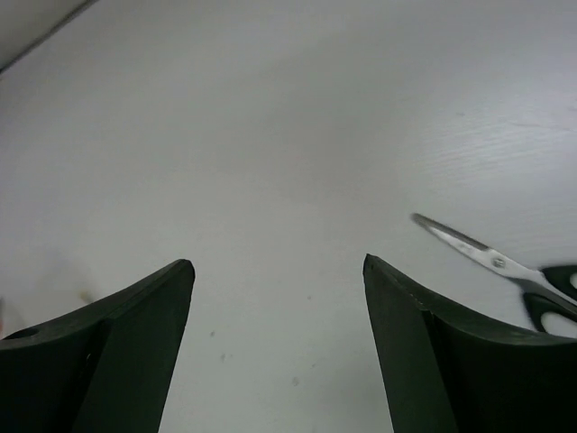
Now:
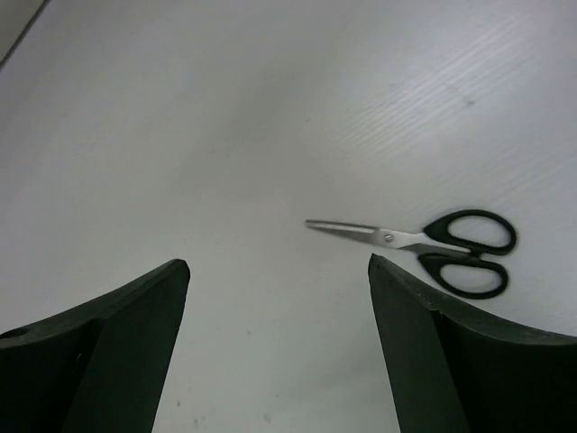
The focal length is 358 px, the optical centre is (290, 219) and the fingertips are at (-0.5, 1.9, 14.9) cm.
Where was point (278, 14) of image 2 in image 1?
out of view
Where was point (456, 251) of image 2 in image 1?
[571, 304]
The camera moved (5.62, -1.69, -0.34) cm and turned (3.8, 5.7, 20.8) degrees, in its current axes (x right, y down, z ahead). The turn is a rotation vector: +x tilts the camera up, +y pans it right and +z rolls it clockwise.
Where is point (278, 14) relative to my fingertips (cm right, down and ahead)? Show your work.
In image 1: out of view, so can't triangulate
Depth ≈ 31.0 cm
Right of the camera ≈ -1.1 cm
Down from the camera ≈ -17.9 cm
From the fingertips = (right, down, depth) - fingertips = (-1.1, -17.9, 31.0) - (-0.5, 1.9, 14.9) = (-0.6, -19.8, 16.1) cm
Between the fingers? no
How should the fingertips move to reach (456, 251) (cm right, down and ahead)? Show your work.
In image 1: (571, 304)
Lens distortion: small
Without the rotation = (571, 304) rotated by (-3.8, -5.7, -20.8) degrees = (535, 229)
Parallax in x = 535 - 456 = 79 px
Pixels from centre = 535 - 290 = 245 px
Depth = (focal length * move right - pixels from centre * move ahead) / parallax = (358 * 5.62 - 245 * (-0.34)) / 79 = (2011.96 - (-83.3)) / 79 = 2095.26 / 79 = 26.5 cm
Right of the camera = (x - centre x) * depth / focal length = (456 - 290) * 26.5 / 358 = 12.3 cm
Down from the camera = (y - centre y) * depth / focal length = (251 - 219) * 26.5 / 358 = 2.4 cm
From the fingertips = (right, down, depth) - fingertips = (12.3, 2.4, 26.5) - (-0.5, 1.9, 14.9) = (12.8, 0.5, 11.6) cm
Between the fingers? no
